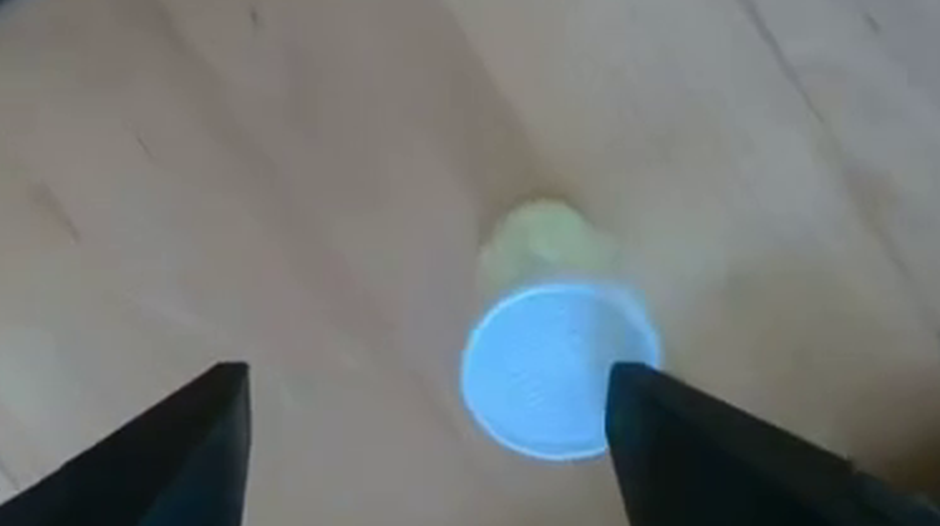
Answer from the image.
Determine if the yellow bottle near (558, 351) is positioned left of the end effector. No
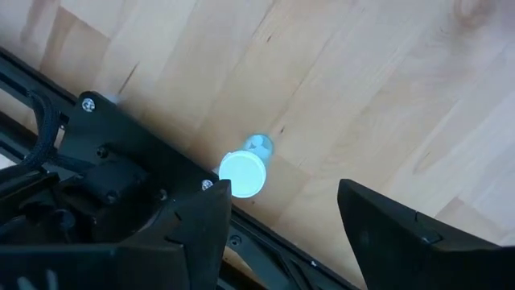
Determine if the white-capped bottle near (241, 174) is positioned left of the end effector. Yes
